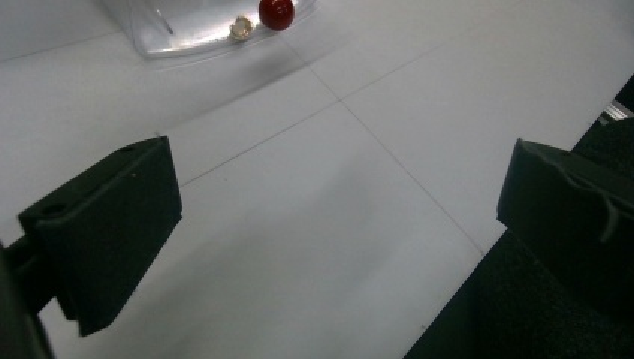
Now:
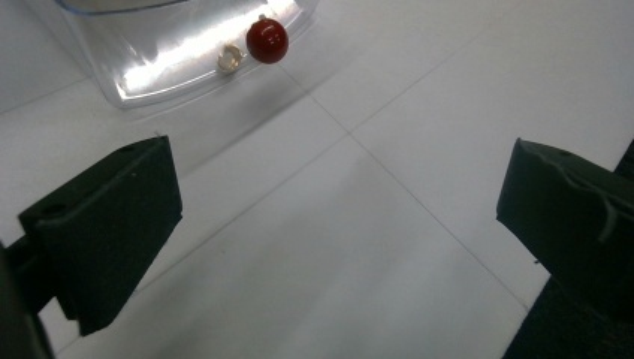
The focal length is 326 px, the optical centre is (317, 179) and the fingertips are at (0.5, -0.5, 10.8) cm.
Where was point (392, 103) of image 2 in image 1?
[380, 81]
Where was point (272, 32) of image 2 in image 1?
[281, 3]
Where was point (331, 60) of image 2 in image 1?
[328, 41]
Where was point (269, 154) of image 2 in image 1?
[270, 109]
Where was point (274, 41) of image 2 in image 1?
[282, 11]
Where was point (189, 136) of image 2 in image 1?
[201, 87]
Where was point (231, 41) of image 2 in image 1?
[243, 13]
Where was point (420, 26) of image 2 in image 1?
[410, 22]
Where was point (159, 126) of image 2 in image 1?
[176, 77]
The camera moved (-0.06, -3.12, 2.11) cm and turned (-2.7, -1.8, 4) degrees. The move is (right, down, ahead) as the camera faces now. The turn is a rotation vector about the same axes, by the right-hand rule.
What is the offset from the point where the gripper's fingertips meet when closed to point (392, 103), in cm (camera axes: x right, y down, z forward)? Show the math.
Same point in image 1: (380, 81)
Lens distortion: small
Corrected for the turn = (380, 81) rotated by (2.7, 1.8, -4) degrees = (384, 59)
Disparity in y = 59 - 103 = -44 px
Pixels from centre = 59 - 179 = -120 px
Depth = (focal length · move down - pixels from centre · move ahead) / disparity = (326 · (-3.12) - (-120) · 2.11) / (-44) = (-1017.12 - (-253.2)) / (-44) = -763.92 / (-44) = 17.4 cm
Right of the camera = (x - centre x) · depth / focal length = (392 - 317) · 17.4 / 326 = 4.0 cm
Down from the camera = (y - centre y) · depth / focal length = (103 - 179) · 17.4 / 326 = -4.1 cm
Offset = (right, down, depth) - fingertips = (4.0, -4.1, 17.4) - (0.5, -0.5, 10.8) = (3.5, -3.6, 6.6) cm
If I closed now, would that point be between the fingertips? no
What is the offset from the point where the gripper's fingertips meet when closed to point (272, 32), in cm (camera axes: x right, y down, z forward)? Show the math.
Same point in image 1: (281, 3)
Lens distortion: small
Corrected for the turn = (281, 3) rotated by (2.7, 1.8, -4) degrees = (277, -14)
Disparity in y = -14 - 32 = -46 px
Pixels from centre = -14 - 179 = -193 px
Depth = (focal length · move down - pixels from centre · move ahead) / disparity = (326 · (-3.12) - (-193) · 2.11) / (-46) = (-1017.12 - (-407.23)) / (-46) = -609.89 / (-46) = 13.3 cm
Right of the camera = (x - centre x) · depth / focal length = (272 - 317) · 13.3 / 326 = -1.8 cm
Down from the camera = (y - centre y) · depth / focal length = (32 - 179) · 13.3 / 326 = -6.0 cm
Offset = (right, down, depth) - fingertips = (-1.8, -6.0, 13.3) - (0.5, -0.5, 10.8) = (-2.3, -5.5, 2.5) cm
If I closed now, would that point be between the fingertips? no
